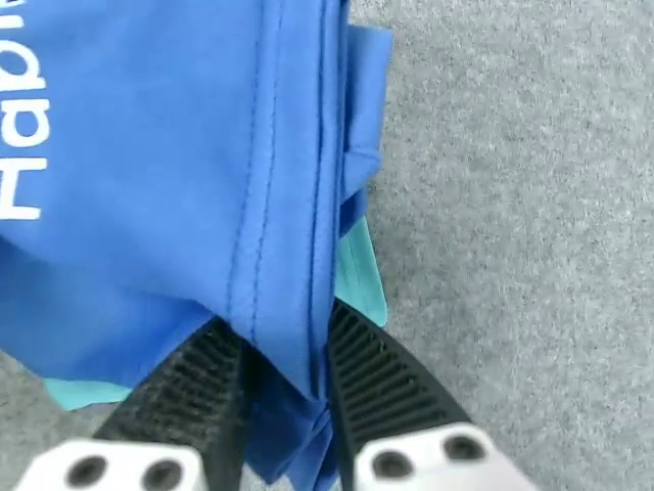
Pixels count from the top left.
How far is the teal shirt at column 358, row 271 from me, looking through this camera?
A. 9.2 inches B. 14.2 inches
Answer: A
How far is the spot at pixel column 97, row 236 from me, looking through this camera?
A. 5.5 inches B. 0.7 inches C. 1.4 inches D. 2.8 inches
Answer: A
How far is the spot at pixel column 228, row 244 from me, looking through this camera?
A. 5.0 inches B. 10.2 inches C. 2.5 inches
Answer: A
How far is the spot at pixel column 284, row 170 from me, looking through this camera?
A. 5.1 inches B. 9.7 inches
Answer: A
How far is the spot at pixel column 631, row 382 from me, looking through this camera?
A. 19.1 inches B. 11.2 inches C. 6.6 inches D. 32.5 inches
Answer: B
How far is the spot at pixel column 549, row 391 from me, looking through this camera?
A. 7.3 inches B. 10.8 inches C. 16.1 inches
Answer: B
